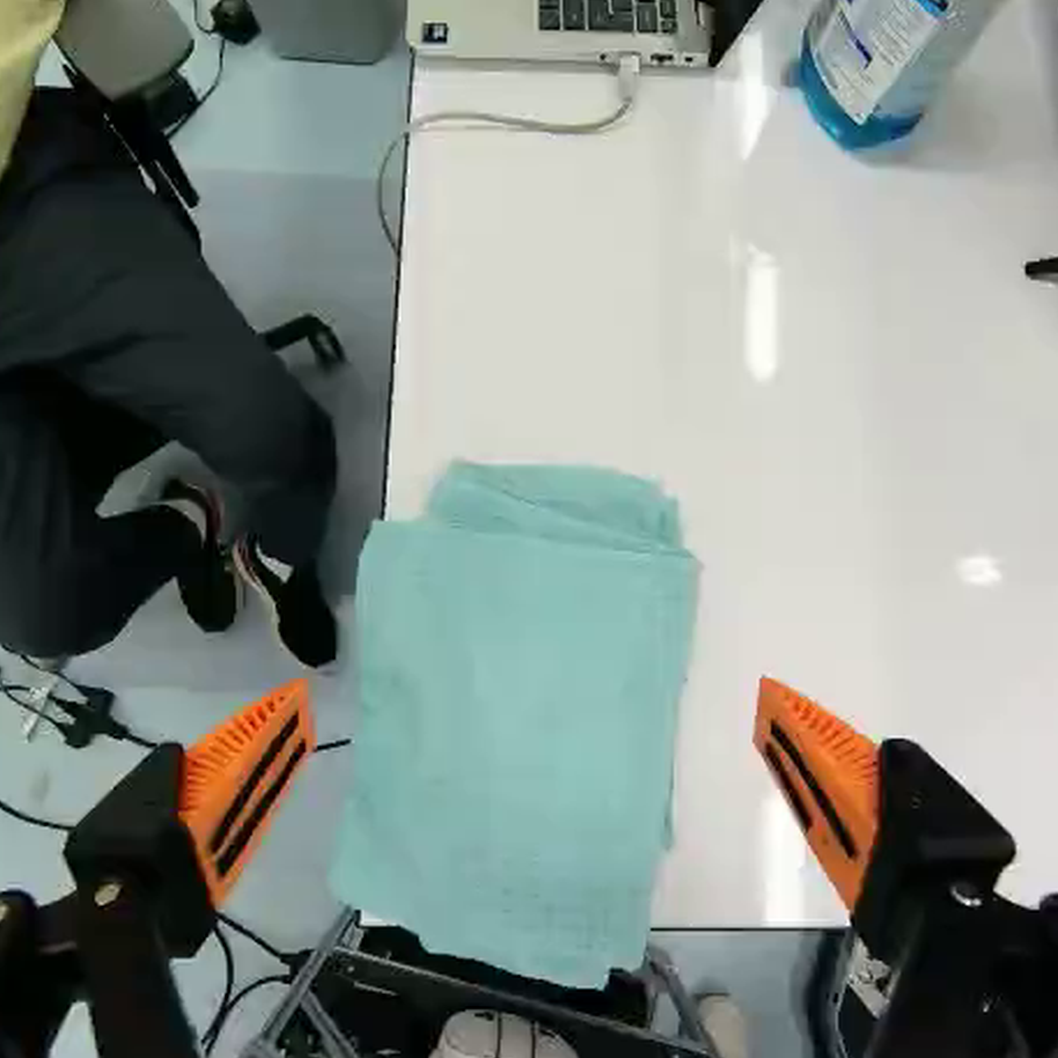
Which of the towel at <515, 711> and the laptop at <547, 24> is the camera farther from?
laptop
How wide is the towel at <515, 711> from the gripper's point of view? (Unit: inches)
7
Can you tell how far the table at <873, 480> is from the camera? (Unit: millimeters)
359
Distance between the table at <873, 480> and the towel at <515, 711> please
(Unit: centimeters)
27
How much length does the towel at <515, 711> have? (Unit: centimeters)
28
